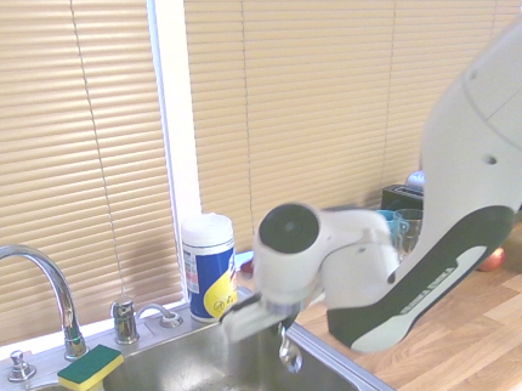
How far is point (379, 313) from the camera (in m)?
0.517
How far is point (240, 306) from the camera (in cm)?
67.8
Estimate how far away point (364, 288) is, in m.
0.540
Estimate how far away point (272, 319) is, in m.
0.726
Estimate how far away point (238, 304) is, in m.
0.698
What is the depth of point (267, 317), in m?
0.715
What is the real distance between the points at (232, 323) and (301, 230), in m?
0.207
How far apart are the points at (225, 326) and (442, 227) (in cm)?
35.1
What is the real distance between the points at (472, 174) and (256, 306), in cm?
36.1
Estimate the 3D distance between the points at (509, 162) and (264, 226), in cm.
25.7
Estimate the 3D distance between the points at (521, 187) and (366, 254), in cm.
18.3
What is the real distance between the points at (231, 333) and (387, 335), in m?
0.238
